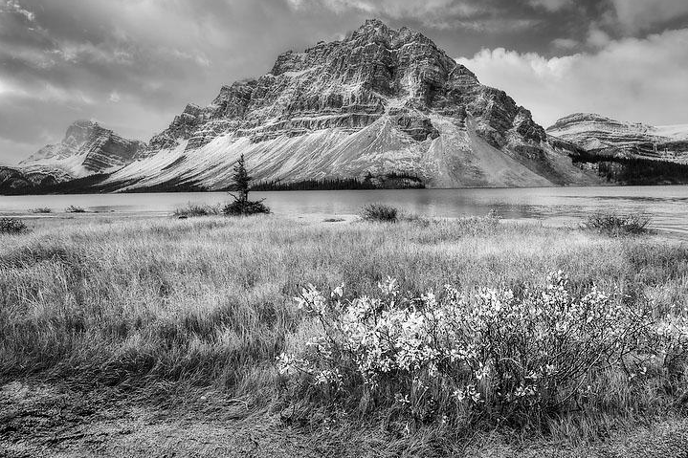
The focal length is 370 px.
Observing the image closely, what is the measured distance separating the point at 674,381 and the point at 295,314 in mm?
4723

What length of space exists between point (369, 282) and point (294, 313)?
2.13m

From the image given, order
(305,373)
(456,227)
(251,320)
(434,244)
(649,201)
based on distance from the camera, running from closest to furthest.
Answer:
(305,373) → (251,320) → (434,244) → (456,227) → (649,201)

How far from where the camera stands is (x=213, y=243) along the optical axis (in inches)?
539

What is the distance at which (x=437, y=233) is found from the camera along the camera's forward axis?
55.0 ft

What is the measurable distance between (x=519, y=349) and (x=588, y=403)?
73cm

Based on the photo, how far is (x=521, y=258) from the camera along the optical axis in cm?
1004

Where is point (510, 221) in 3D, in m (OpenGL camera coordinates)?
(11.67, 0.53, -25.73)

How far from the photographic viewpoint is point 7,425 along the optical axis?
3251 mm

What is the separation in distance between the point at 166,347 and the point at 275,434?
92.2 inches

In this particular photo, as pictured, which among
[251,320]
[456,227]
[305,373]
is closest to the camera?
[305,373]

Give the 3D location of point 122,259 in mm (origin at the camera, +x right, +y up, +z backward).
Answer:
(-5908, -819, -9833)

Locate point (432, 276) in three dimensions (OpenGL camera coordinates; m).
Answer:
(1.95, -1.06, -8.14)

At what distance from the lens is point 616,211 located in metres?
36.7

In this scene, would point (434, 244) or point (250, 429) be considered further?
point (434, 244)

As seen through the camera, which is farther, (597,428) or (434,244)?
(434,244)

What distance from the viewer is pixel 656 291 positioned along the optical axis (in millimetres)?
7173

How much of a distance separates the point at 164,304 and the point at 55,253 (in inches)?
276

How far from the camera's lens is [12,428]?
3.19m

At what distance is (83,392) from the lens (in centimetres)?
386

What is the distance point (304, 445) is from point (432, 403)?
1.20m

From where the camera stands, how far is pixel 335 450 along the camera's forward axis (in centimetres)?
294

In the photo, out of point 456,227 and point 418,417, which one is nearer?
point 418,417
